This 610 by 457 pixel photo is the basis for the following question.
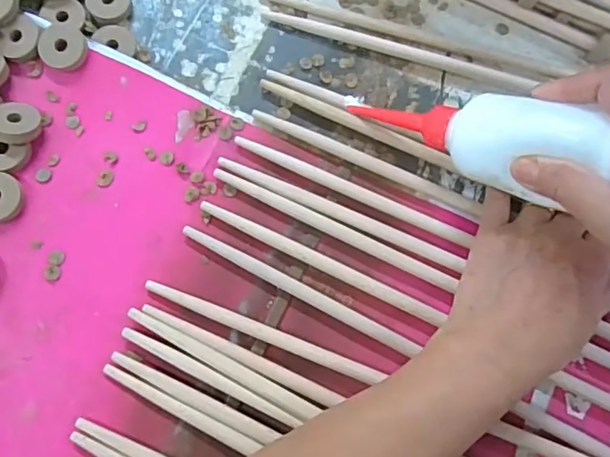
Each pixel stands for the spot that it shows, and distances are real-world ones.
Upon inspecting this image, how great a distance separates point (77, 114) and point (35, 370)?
185 mm

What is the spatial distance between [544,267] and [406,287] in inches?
3.43

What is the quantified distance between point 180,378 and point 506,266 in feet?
0.737

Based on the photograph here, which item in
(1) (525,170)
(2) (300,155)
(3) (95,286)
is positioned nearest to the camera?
(1) (525,170)

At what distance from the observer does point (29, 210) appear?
357 millimetres

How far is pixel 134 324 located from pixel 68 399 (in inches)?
2.55

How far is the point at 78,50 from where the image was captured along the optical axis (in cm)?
37.9

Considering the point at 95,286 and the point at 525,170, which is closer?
the point at 525,170

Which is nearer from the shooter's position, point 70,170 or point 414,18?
point 70,170

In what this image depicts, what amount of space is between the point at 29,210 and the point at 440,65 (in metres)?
0.333

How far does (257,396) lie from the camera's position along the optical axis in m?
0.349

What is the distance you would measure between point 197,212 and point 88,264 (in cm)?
8.5

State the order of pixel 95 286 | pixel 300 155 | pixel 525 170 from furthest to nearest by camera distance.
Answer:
pixel 300 155, pixel 95 286, pixel 525 170

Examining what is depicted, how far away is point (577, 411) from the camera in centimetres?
37.9

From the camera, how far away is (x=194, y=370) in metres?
0.349

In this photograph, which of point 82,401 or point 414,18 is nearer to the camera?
point 82,401

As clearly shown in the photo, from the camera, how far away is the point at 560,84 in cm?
31.1

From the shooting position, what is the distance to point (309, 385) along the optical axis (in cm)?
35.3

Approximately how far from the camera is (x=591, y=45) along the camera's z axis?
428 millimetres

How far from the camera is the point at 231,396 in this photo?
35.0cm

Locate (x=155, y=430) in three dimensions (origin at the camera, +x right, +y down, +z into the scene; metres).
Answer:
(-0.099, 0.132, 0.342)

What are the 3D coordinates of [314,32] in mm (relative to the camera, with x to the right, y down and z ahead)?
(8, -159, 420)

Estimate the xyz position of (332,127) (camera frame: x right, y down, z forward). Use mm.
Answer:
(20, -78, 403)
